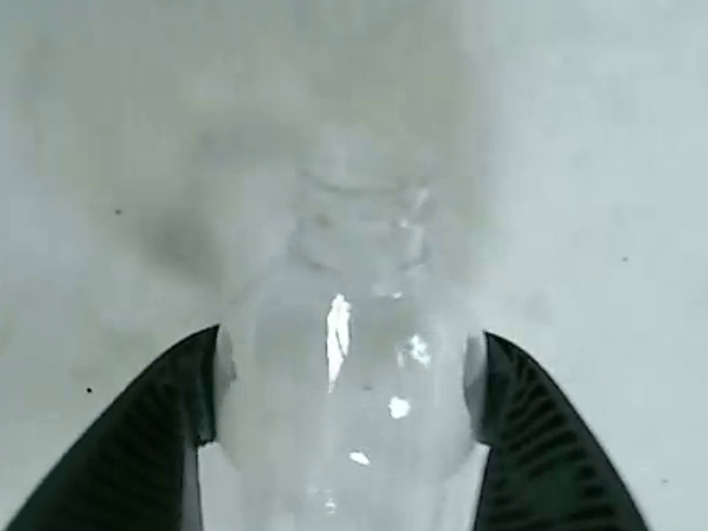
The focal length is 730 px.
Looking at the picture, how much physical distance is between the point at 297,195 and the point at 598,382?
7.5 cm

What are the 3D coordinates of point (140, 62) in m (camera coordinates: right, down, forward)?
(-0.036, -0.034, 0.125)

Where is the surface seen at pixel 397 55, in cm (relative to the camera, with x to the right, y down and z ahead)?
(0.8, -3.6, 12.7)

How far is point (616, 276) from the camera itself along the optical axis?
0.144 m

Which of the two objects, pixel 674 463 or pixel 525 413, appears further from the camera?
pixel 674 463

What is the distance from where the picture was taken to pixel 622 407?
156 millimetres

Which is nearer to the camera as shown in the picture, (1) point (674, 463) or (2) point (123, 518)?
(2) point (123, 518)

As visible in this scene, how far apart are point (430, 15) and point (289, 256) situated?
1.97 inches

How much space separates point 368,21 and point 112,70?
0.044 meters

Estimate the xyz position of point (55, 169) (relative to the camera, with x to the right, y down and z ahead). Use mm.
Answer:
(-53, -17, 132)

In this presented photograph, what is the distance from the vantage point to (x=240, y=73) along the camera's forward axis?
0.415 ft

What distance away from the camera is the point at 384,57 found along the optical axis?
5.02 inches

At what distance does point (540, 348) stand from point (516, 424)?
1.60 inches

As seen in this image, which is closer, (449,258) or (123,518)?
(123,518)

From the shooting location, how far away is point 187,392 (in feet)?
0.386

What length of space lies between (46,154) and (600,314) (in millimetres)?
110

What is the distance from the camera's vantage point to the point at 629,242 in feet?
0.465

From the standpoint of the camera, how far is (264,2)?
12.2 cm

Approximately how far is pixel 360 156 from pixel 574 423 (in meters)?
0.060

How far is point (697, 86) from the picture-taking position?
0.132m

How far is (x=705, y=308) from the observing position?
0.148 meters
